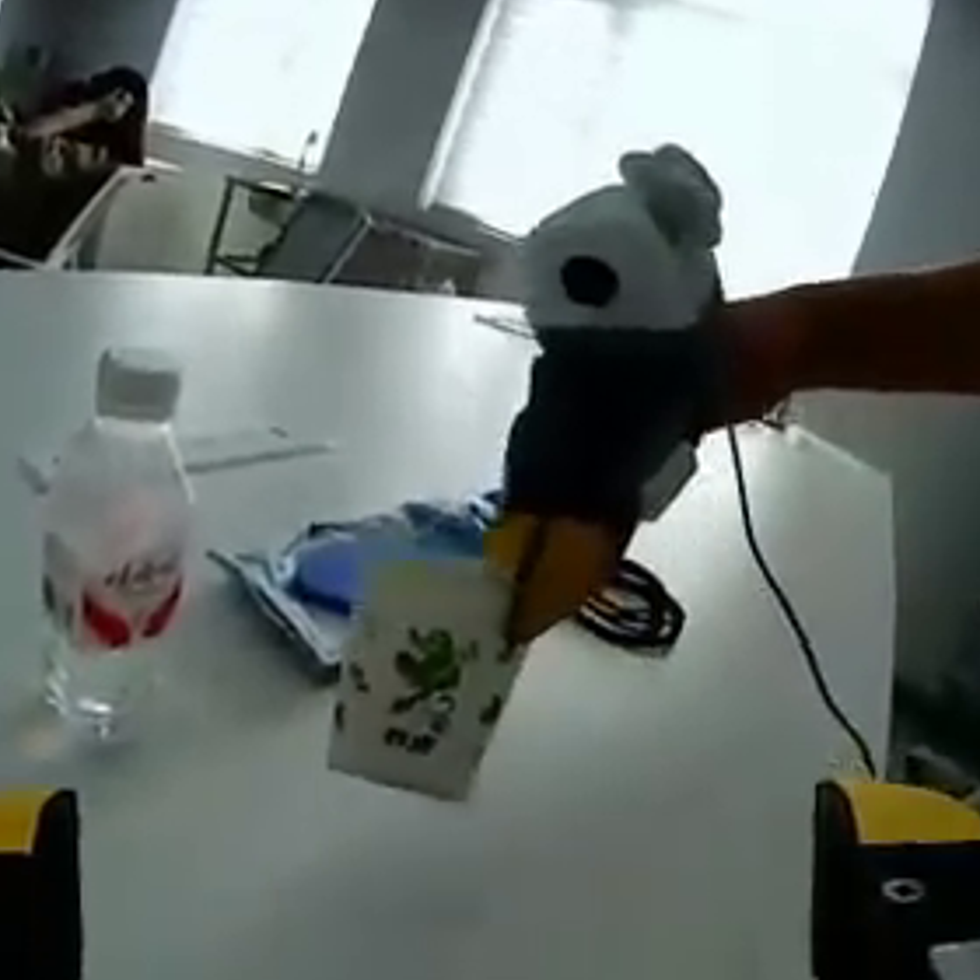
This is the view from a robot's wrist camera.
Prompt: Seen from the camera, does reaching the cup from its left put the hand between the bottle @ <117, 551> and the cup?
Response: yes

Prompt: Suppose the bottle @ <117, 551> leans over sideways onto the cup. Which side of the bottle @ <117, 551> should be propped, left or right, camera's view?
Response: right

